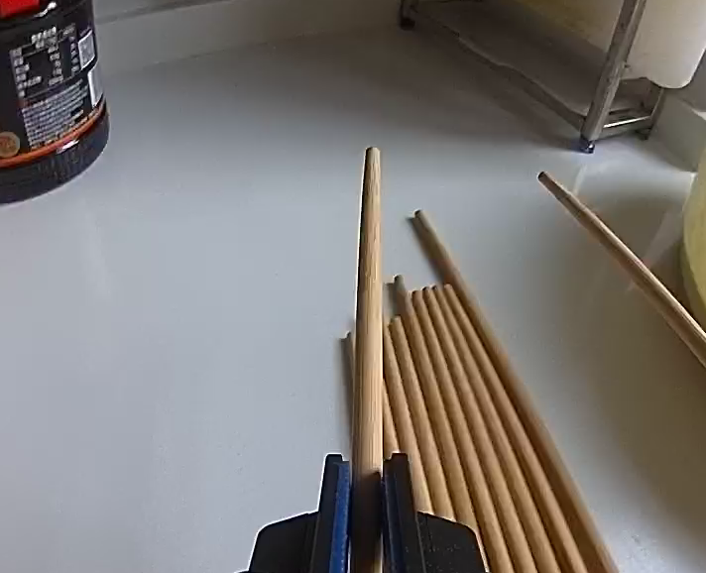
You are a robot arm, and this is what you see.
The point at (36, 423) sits 204 mm from the camera.
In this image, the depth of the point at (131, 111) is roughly 362 mm.
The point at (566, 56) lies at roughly 441 mm from the camera.
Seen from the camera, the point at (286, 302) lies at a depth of 259 mm.
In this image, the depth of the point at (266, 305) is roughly 257 mm.
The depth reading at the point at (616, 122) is 378 mm.
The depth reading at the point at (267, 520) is 190 mm.
